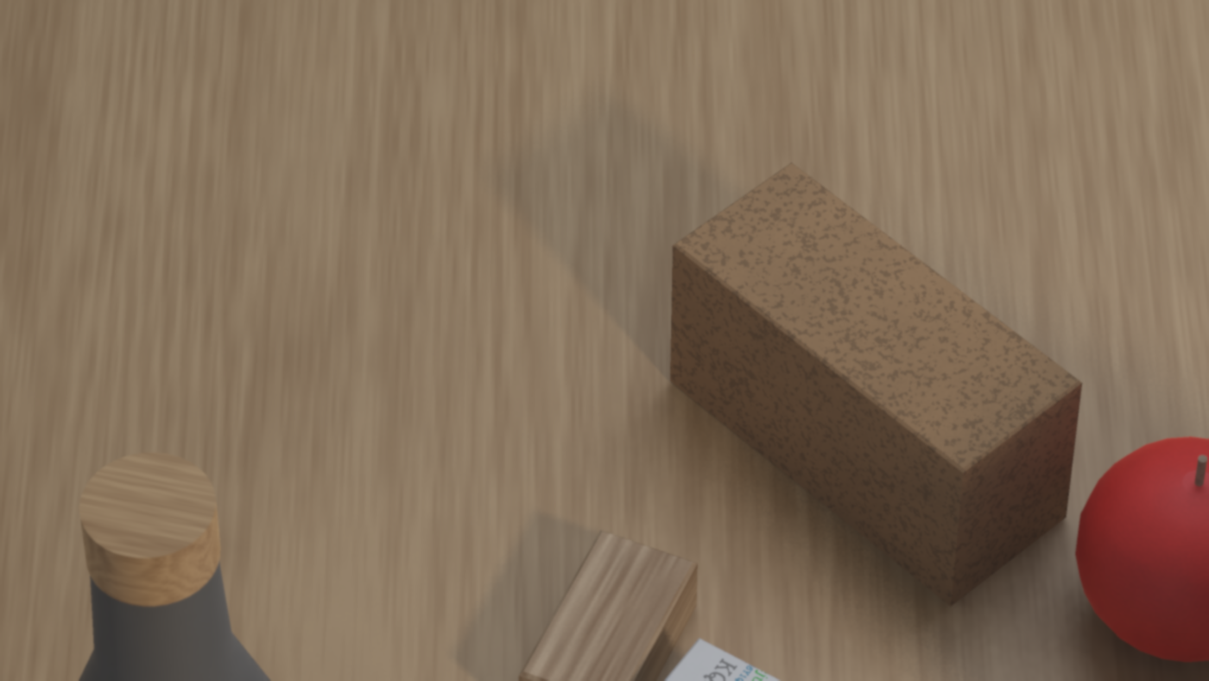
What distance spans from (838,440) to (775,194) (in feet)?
0.247

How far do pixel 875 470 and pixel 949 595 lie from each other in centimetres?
4.1

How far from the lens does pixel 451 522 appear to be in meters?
1.327

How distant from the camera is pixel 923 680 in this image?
1.290 meters

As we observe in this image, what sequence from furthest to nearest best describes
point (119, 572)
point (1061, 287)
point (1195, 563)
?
1. point (1061, 287)
2. point (1195, 563)
3. point (119, 572)

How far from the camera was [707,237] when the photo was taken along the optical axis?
1.318 m

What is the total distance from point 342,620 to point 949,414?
17.8 cm

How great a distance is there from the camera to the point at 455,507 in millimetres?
1330

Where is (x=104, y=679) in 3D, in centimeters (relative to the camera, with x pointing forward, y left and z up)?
(106.5, 11.3, -7.7)

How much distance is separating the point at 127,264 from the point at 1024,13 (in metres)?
0.292

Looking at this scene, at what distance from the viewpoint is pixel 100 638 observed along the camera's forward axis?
1.055 meters

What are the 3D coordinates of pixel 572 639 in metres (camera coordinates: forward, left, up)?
(1.273, 0.009, -0.081)

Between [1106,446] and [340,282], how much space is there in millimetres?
230

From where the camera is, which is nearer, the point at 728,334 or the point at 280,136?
the point at 728,334

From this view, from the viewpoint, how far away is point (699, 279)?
131.5 cm

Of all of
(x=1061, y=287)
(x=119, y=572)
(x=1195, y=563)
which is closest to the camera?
(x=119, y=572)

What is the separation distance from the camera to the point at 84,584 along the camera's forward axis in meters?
1.312

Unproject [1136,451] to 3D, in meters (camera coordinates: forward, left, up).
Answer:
(1.282, -0.145, -0.030)

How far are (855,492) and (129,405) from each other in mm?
213

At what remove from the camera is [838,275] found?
130.8cm

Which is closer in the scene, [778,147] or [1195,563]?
[1195,563]

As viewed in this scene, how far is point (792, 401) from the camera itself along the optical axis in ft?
4.305
